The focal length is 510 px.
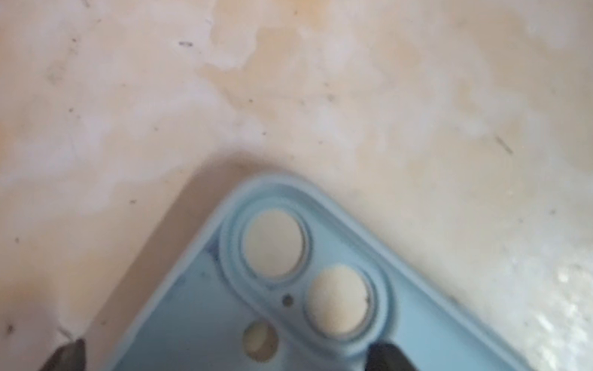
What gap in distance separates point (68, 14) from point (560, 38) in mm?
114

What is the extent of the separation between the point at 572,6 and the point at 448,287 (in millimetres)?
65

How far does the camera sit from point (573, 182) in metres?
0.122

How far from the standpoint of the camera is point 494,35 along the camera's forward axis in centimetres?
11.9

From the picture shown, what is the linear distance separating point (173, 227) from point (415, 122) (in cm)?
5.9

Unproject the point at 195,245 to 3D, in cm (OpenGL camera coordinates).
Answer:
(-2.3, -1.2, -11.6)

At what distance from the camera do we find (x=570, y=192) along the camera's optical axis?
0.122 m

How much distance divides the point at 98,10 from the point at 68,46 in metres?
0.011

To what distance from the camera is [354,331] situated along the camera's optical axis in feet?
0.393

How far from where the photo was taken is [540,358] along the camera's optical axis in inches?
4.86

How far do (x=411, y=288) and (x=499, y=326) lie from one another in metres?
0.019

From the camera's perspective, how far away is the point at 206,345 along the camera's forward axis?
0.385 feet

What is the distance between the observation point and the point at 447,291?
4.77 inches

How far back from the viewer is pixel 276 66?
0.378 feet

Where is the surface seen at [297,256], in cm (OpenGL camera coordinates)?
(0.0, -1.4, -11.8)

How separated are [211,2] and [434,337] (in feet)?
0.277

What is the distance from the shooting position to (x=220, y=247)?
11.6 centimetres

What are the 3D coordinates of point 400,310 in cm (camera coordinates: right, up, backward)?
(2.1, -2.4, -12.0)
